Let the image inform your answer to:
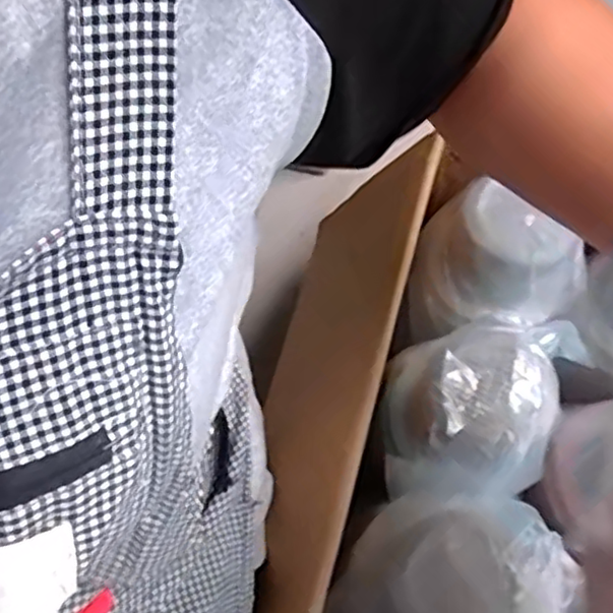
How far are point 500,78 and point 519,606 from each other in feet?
0.999

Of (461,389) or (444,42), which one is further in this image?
(461,389)

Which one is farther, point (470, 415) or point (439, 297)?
point (439, 297)

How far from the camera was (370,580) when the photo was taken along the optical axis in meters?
0.482

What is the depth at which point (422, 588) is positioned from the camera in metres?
0.433

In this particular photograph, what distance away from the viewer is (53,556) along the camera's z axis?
0.219 metres

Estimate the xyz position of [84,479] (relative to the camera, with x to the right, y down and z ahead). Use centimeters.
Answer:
(-7.1, 5.5, 21.5)

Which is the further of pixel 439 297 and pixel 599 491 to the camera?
pixel 439 297

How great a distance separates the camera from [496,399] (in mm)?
489

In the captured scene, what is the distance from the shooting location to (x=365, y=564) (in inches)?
19.06

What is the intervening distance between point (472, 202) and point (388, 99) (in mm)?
261

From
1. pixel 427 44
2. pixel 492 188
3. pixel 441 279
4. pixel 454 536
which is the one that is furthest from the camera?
pixel 441 279

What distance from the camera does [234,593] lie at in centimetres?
42.3

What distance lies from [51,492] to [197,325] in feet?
0.234

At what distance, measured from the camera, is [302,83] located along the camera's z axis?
235mm

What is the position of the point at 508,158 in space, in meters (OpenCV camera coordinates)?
(0.110, -0.081, 0.378)

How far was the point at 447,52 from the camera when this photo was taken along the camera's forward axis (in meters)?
0.323

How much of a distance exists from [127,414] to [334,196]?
2.833ft

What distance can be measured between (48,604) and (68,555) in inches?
0.71

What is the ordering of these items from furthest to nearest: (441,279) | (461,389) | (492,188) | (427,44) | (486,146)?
(441,279) > (492,188) > (461,389) > (486,146) > (427,44)

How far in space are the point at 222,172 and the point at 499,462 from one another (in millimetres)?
333

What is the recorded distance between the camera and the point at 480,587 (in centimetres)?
42.1

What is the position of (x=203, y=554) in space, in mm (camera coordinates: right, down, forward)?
(-60, 146, 399)
